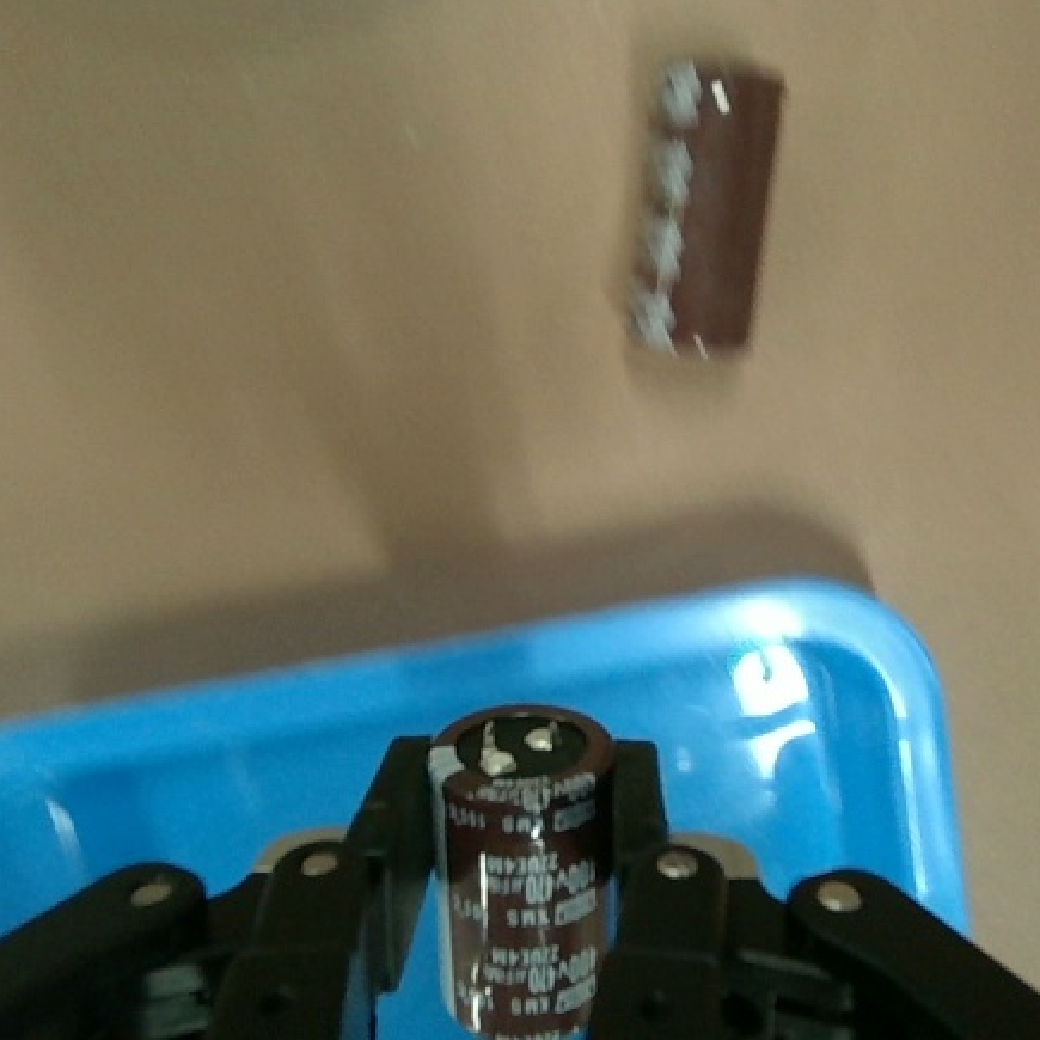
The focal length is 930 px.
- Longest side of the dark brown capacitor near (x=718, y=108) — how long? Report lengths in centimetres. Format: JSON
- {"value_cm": 6.1}
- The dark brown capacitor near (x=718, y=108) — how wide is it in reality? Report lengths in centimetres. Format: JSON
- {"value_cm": 2.8}
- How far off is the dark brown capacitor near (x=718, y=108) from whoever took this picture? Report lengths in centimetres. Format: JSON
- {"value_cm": 19.5}
